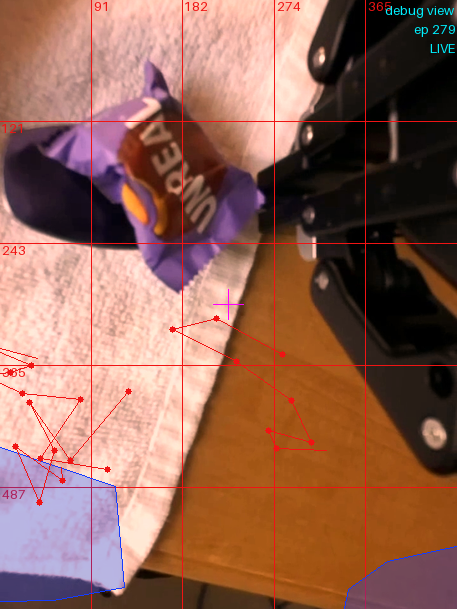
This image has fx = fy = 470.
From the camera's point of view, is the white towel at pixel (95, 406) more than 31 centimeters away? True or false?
False.
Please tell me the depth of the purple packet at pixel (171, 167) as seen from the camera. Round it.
13 centimeters.
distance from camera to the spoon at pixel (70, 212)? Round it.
14 centimeters.
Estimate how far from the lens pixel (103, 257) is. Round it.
16 centimeters.
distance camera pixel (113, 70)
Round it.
15 centimeters.
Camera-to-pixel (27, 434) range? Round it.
16 centimeters.
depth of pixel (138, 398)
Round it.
17 centimeters.
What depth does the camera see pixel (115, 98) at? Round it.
15 centimeters.
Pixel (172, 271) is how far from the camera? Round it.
14 centimeters.
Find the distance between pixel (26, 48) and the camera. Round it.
14 centimeters.
